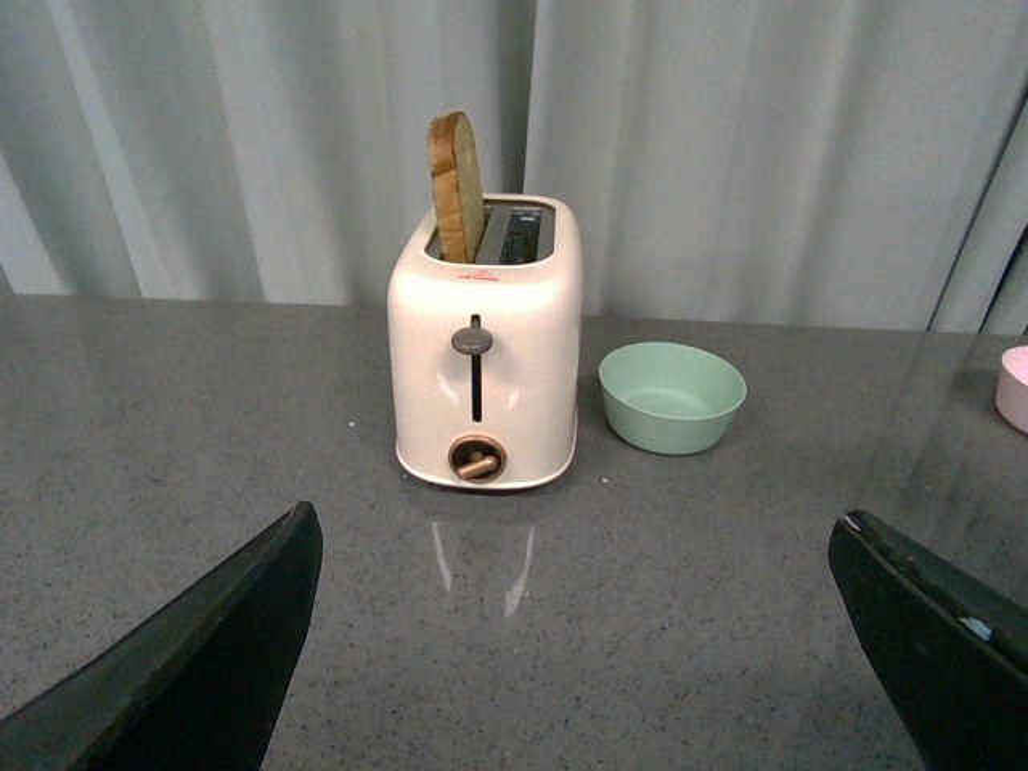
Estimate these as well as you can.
Quick question, how long is the cream rounded two-slot toaster? Round it. Reply in plain English.
=> It's about 7 inches long.
how wide the cream rounded two-slot toaster is? Round it. Reply in plain English.
=> Around 5 inches, I'd say.
Depth reading at the pink bowl near (x=1012, y=389)? Round it. Reply in plain English.
=> About 22 inches.
Is the breadth of the mint-green bowl near (x=672, y=397) smaller than 2 inches? (yes/no)
=> No.
depth check: the cream rounded two-slot toaster vs the mint-green bowl near (x=672, y=397), which is farther
Reply in plain English.
=> The mint-green bowl, by depth.
